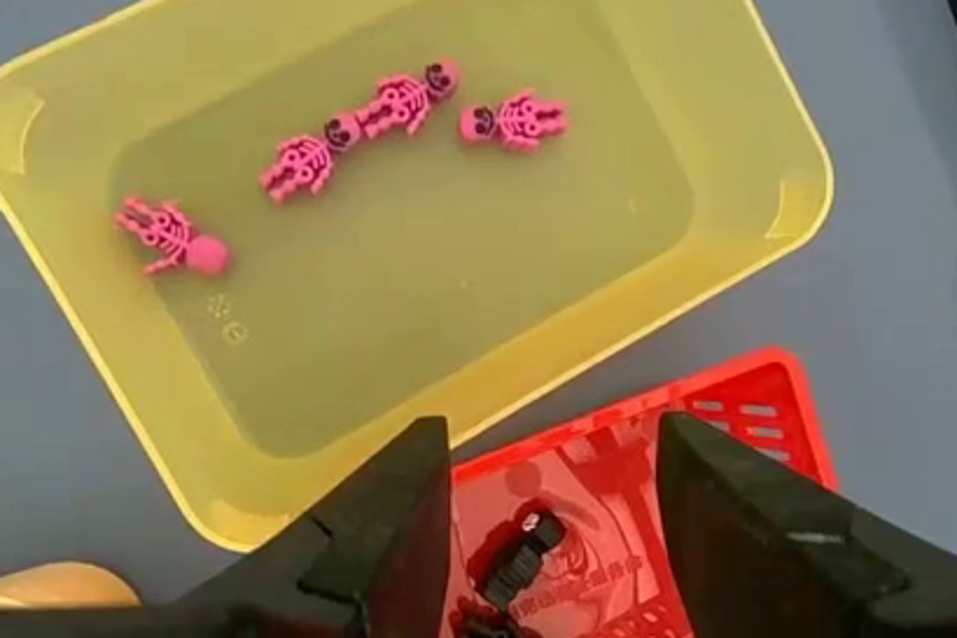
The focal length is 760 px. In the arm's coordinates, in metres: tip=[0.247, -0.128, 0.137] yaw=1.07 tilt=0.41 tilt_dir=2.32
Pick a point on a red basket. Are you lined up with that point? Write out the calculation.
Red basket: at (610, 557)
Spot straight below the gripper: (477, 418)
Offset right in the image ≈ 0.056 m
Offset up in the image ≈ -0.054 m
Image right, in the arm's axes = (cos(yaw), sin(yaw)) = (cos(1.07), sin(1.07)) = (0.480, 0.877)
Image up, in the arm's axes = (-sin(yaw), cos(yaw)) = (-0.877, 0.480)
Move = offset right * image right + offset up * image up = 0.056 * (0.480, 0.877) + (-0.054) * (-0.877, 0.480) = (0.074, 0.023) m
Target = tip + move = (0.247, -0.128) + (0.074, 0.023) = (0.321, -0.105) m
Distance to move = sqrt(0.074^2 + 0.023^2) = 0.077 m
Lined up (within 0.02 m)? 0.077 >= 0.02, so no
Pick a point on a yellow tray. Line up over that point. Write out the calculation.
Yellow tray: at (738, 87)
Spot straight below the gripper: (477, 418)
Offset right in the image ≈ 0.076 m
Offset up in the image ≈ 0.091 m
Image right, in the arm's axes = (cos(yaw), sin(yaw)) = (cos(1.07), sin(1.07)) = (0.480, 0.877)
Image up, in the arm's axes = (-sin(yaw), cos(yaw)) = (-0.877, 0.480)
Move = offset right * image right + offset up * image up = 0.076 * (0.480, 0.877) + 0.091 * (-0.877, 0.480) = (-0.043, 0.110) m
Target = tip + move = (0.247, -0.128) + (-0.043, 0.110) = (0.204, -0.018) m
Distance to move = sqrt((-0.043)^2 + 0.110^2) = 0.118 m
Lined up before moving (within 0.02 m)? 0.118 >= 0.02, so no
